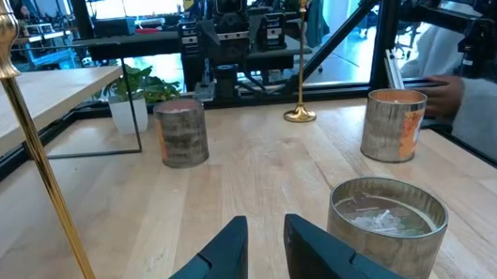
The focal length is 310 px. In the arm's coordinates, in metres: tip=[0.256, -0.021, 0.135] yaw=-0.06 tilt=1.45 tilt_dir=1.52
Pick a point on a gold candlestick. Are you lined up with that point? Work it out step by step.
Gold candlestick: at (35, 149)
Spot straight below the gripper: below the picture
Gap right in the picture ≈ -0.114 m
Gap up in the picture ≈ 0.056 m
Picture right, in the arm's axes = (cos(yaw), sin(yaw)) = (cos(-0.06), sin(-0.06)) = (0.998, -0.060)
Picture up, in the arm's axes = (-sin(yaw), cos(yaw)) = (0.060, 0.998)
Move = gap right × picture right + gap up × picture up = -0.114 × (0.998, -0.060) + 0.056 × (0.060, 0.998) = (-0.110, 0.063) m
Goal = tip + move = (0.256, -0.021) + (-0.110, 0.063) = (0.146, 0.042) m
Length of the move = √((-0.110)² + 0.063²) = 0.127 m
Lined up (within 0.02 m)? 0.127 ≥ 0.02, so no
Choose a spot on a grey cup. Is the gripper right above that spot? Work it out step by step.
Grey cup: at (390, 221)
Spot straight below the gripper: below the picture
Gap right in the picture ≈ 0.098 m
Gap up in the picture ≈ 0.089 m
Picture right, in the arm's axes = (cos(yaw), sin(yaw)) = (cos(-0.06), sin(-0.06)) = (0.998, -0.060)
Picture up, in the arm's axes = (-sin(yaw), cos(yaw)) = (0.060, 0.998)
Move = gap right × picture right + gap up × picture up = 0.098 × (0.998, -0.060) + 0.089 × (0.060, 0.998) = (0.103, 0.083) m
Goal = tip + move = (0.256, -0.021) + (0.103, 0.083) = (0.359, 0.062) m
Length of the move = √(0.103² + 0.083²) = 0.132 m
Lined up (within 0.02 m)? 0.132 ≥ 0.02, so no
